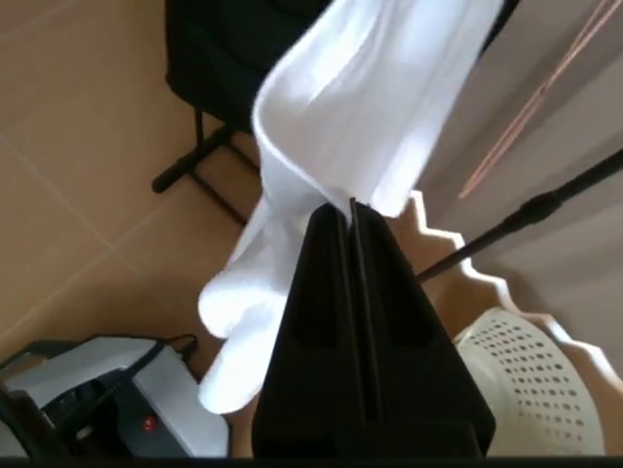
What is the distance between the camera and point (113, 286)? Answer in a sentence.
It's 123 cm away.
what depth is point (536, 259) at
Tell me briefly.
123 cm, roughly.
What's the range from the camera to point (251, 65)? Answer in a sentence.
The camera is 64 cm from point (251, 65).
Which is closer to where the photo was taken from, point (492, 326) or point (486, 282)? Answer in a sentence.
Point (492, 326) is in front.
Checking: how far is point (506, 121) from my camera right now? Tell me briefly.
Approximately 101 cm.
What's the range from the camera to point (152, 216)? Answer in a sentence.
It's 132 cm away.
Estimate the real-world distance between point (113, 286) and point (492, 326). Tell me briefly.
About 108 cm, straight-line.
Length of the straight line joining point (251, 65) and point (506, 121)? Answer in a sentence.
The distance is about 67 cm.
